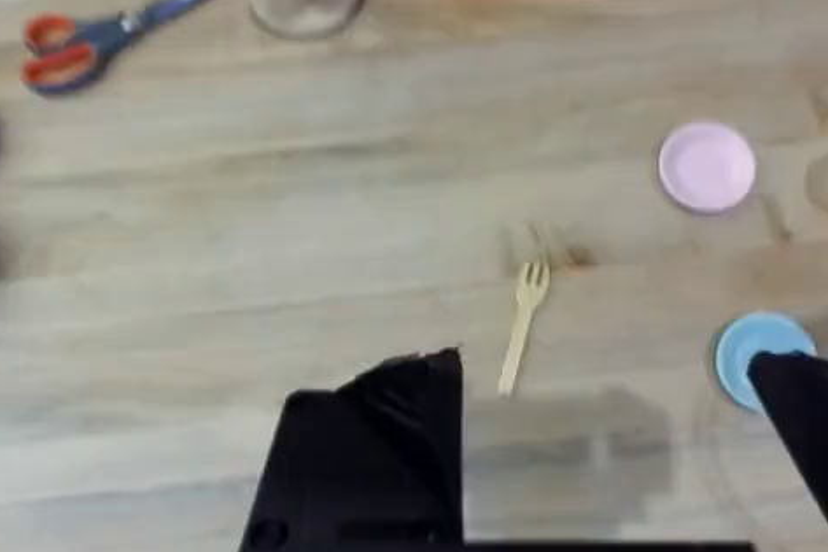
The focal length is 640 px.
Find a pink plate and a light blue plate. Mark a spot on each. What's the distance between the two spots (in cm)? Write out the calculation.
Pink plate: pixel (706, 160), depth ≈ 53.7 cm
Light blue plate: pixel (769, 332), depth ≈ 50.7 cm
Difference across the image ≈ 14.9 cm
Depth difference = 53.7 - 50.7 = 3.0 cm
Distance = √(difference across the image² + depth difference²) = √(14.9² + 3.0²) = 15.2 cm
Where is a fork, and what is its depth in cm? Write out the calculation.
Position in the image: (534, 270)
Opposite edges: (511, 393), (537, 262)
Span in the image = √((537 - 511)² + (393 - 262)²) = 134 px
Real span ≈ 10.9 cm
Distance from the camera = focal length × real span / span in the image = 640 × 10.9 / 134 = 52.1 cm
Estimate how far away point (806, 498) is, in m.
0.490
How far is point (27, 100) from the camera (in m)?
0.566
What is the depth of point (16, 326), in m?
0.525
